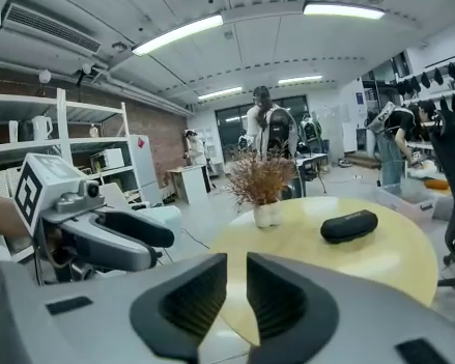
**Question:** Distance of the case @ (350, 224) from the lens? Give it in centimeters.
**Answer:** Roughly 31.4 centimeters from the viewpoint.

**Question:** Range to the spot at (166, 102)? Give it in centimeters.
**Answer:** Around 368.7 centimeters.

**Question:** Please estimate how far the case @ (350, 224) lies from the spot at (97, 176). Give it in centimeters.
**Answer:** The distance is about 224.0 centimeters.

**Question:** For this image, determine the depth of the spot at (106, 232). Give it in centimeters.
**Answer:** Estimated at 12.8 centimeters.

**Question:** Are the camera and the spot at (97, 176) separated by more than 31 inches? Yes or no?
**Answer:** Yes

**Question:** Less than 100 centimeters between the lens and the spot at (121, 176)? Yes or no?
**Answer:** No

